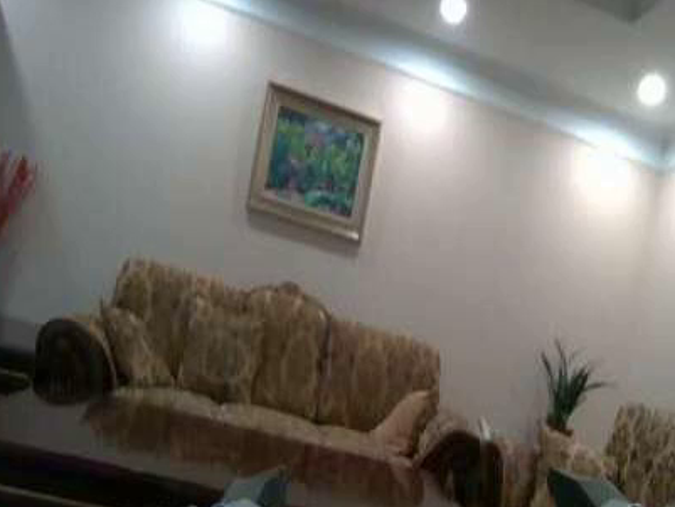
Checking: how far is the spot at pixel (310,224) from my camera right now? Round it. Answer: Around 381 cm
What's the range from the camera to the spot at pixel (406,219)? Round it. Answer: Around 388 cm
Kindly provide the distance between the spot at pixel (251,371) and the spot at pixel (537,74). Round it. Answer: Around 255 cm
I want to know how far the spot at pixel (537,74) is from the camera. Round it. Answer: Around 392 cm
